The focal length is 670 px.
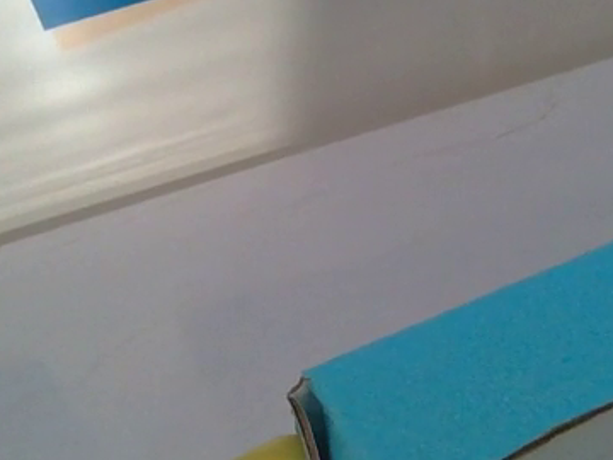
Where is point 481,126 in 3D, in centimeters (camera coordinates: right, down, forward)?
(11.9, -7.0, 45.1)

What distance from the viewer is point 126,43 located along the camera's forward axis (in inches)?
18.26

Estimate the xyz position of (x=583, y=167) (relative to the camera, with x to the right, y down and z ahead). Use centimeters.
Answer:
(15.9, -3.6, 37.7)

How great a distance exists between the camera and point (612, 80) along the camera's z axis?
1.508 feet

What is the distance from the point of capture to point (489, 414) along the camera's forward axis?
71 millimetres

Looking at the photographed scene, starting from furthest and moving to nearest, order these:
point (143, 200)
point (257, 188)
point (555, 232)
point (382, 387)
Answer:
point (143, 200)
point (257, 188)
point (555, 232)
point (382, 387)

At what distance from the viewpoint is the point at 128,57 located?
1.537 ft

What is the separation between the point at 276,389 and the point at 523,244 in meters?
0.143

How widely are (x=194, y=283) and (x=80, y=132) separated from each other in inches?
7.04

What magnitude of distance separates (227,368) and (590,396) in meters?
0.255

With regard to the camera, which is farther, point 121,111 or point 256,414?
point 121,111

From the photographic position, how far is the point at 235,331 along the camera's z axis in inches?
13.16

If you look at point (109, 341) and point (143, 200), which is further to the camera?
point (143, 200)

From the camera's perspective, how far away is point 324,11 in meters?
0.470

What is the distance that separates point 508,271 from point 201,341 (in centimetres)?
15.3

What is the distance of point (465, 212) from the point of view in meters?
0.370

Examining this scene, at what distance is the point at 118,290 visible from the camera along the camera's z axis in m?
0.394

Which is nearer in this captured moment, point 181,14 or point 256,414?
point 256,414

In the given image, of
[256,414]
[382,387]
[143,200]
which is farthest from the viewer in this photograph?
[143,200]

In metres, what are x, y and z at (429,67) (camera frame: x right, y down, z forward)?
(0.093, -0.122, 0.498)

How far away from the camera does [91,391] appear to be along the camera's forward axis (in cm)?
32.4

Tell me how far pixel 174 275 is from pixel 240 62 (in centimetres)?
17.2

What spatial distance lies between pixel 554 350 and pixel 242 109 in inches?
17.31
